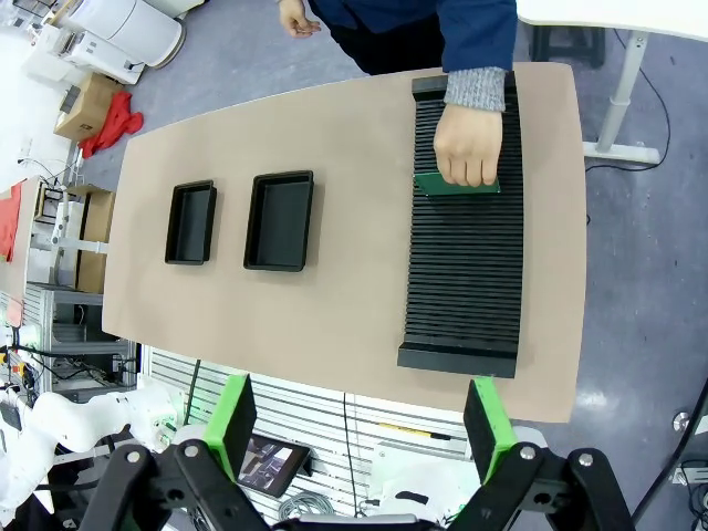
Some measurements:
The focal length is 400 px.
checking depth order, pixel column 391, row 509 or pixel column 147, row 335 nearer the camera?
pixel column 391, row 509
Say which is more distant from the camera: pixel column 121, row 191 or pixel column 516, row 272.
pixel column 121, row 191
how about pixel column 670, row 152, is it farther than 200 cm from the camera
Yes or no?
no
